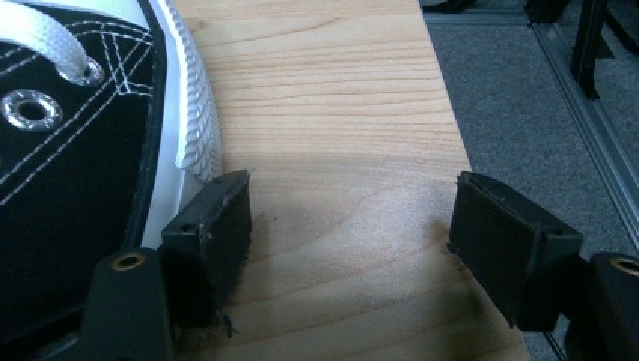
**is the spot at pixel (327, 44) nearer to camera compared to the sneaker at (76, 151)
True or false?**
False.

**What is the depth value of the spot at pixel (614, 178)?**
31.0 in.

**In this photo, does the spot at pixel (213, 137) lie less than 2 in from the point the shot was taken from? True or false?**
False.

